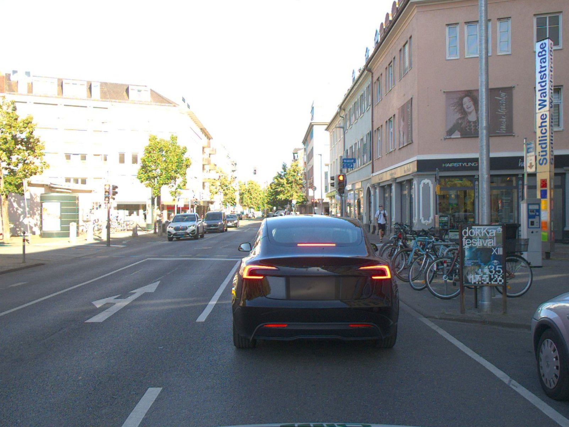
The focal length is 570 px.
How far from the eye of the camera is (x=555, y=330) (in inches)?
192

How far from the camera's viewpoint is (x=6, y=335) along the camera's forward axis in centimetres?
737

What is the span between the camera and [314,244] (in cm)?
592

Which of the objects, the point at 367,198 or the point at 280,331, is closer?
the point at 280,331

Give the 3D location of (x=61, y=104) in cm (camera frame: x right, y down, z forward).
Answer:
(-3020, -1410, 7841)

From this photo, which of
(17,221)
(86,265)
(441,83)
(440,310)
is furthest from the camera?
(17,221)

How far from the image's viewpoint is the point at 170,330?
750cm

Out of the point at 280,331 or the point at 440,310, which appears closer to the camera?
the point at 280,331

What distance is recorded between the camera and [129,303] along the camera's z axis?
381 inches

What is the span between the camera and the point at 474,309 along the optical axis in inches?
344

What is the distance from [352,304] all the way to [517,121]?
23022 mm

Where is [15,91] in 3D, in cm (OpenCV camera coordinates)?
(-3622, -1568, 7785)

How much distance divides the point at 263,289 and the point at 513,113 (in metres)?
23.3

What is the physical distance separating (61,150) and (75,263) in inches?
2537

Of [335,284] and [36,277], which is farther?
[36,277]

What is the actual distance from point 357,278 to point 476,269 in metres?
3.43

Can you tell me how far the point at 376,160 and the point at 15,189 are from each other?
22.4m

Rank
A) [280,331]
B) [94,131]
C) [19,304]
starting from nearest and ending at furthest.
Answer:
1. [280,331]
2. [19,304]
3. [94,131]

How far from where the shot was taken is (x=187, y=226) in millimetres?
34428

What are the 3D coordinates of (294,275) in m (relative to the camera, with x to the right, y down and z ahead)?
(0.10, 0.57, 5.56)

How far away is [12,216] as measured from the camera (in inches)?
1581

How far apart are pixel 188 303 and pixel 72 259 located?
42.7 feet

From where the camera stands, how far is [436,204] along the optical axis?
1066 inches
